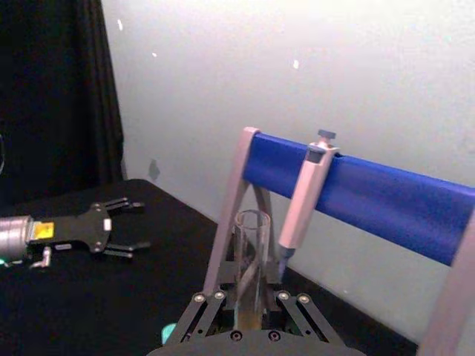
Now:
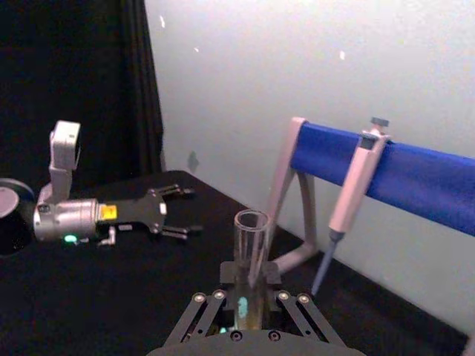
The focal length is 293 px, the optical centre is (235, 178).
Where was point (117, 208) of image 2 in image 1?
[54, 226]
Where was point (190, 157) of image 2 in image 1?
[151, 165]
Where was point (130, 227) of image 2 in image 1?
[70, 246]
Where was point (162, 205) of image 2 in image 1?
[106, 220]
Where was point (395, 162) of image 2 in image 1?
[343, 176]
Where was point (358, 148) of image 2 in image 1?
[306, 161]
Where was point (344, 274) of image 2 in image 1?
[302, 287]
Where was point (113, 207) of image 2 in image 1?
[50, 224]
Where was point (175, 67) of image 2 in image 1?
[134, 72]
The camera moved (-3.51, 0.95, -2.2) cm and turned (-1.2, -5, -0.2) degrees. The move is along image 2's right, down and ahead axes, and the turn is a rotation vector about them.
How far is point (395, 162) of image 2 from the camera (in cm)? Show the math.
Same point in image 1: (343, 176)
Lens distortion: small
Corrected for the turn = (343, 176) rotated by (1.2, 5, 0.2) degrees = (373, 170)
Shift in x = 373 − 395 = -22 px
Pixels from centre = 373 − 235 = 138 px
Depth = (focal length × move right − pixels from centre × move ahead) / shift = (293 × (-3.51) − 138 × (-2.2)) / (-22) = (-1028.43 − (-303.6)) / (-22) = -724.83 / (-22) = 32.9 cm
